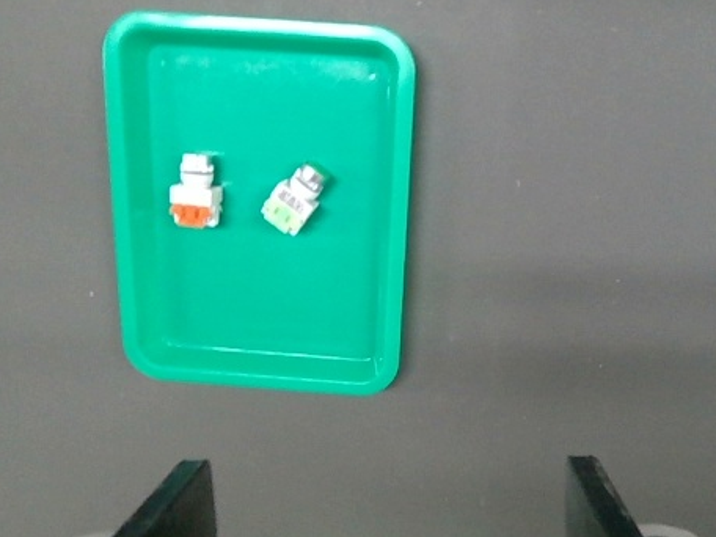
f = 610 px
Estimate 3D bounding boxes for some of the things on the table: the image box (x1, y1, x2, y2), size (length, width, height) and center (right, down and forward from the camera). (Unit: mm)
1. green plastic tray: [104, 11, 415, 394]; [328, 263, 28]; [-85, -50, 566] mm

